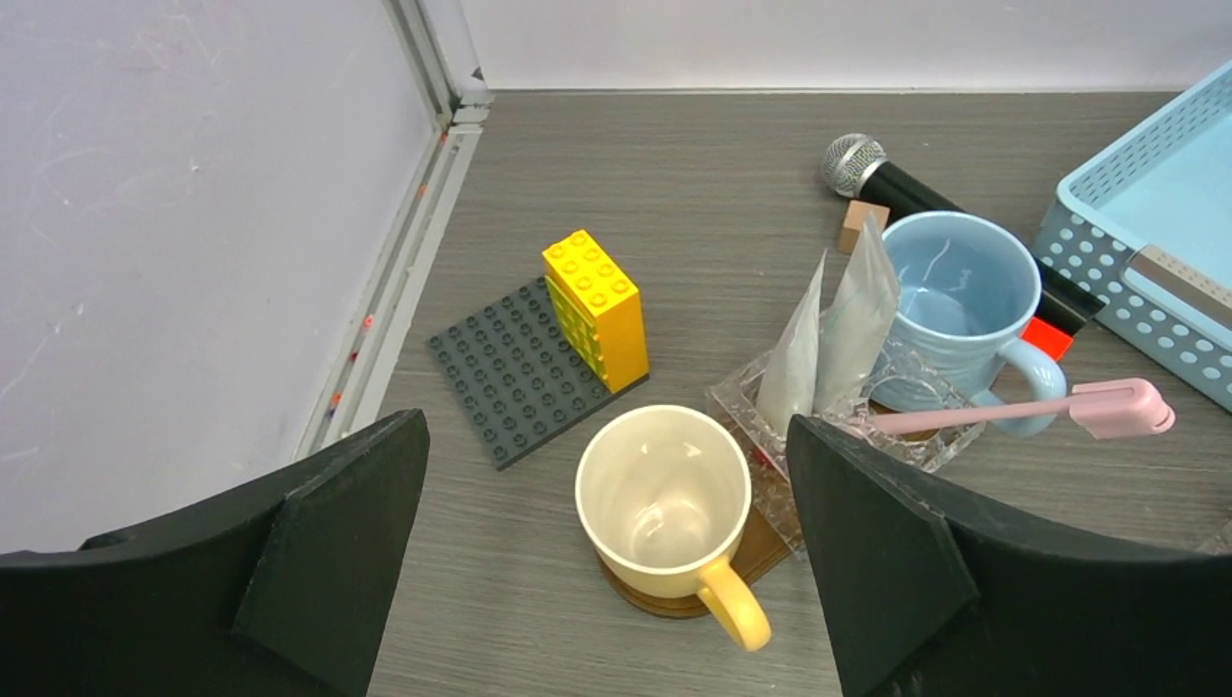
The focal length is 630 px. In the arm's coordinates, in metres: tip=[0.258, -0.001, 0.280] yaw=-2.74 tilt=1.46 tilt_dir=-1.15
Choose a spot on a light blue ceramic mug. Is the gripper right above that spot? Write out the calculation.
Light blue ceramic mug: pixel (963, 265)
Spot straight below the gripper: (644, 584)
Gap right in the picture ≈ 0.205 m
Gap up in the picture ≈ 0.198 m
Picture right, in the arm's axes = (cos(yaw), sin(yaw)) = (cos(-2.74), sin(-2.74)) = (-0.920, -0.391)
Picture up, in the arm's axes = (-sin(yaw), cos(yaw)) = (0.391, -0.920)
Move = gap right · picture right + gap up · picture up = 0.205 · (-0.920, -0.391) + 0.198 · (0.391, -0.920) = (-0.111, -0.262) m
Goal = tip + move = (0.258, -0.001) + (-0.111, -0.262) = (0.147, -0.263) m
Length of the move = √((-0.111)² + (-0.262)²) = 0.285 m
Lined up (within 0.02 m)? 0.285 ≥ 0.02, so no
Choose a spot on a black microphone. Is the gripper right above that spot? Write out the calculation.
Black microphone: pixel (862, 174)
Spot straight below the gripper: (644, 584)
Gap right in the picture ≈ 0.176 m
Gap up in the picture ≈ 0.325 m
Picture right, in the arm's axes = (cos(yaw), sin(yaw)) = (cos(-2.74), sin(-2.74)) = (-0.920, -0.391)
Picture up, in the arm's axes = (-sin(yaw), cos(yaw)) = (0.391, -0.920)
Move = gap right · picture right + gap up · picture up = 0.176 · (-0.920, -0.391) + 0.325 · (0.391, -0.920) = (-0.035, -0.368) m
Goal = tip + move = (0.258, -0.001) + (-0.035, -0.368) = (0.223, -0.369) m
Length of the move = √((-0.035)² + (-0.368)²) = 0.370 m
Lined up (within 0.02 m)? 0.370 ≥ 0.02, so no
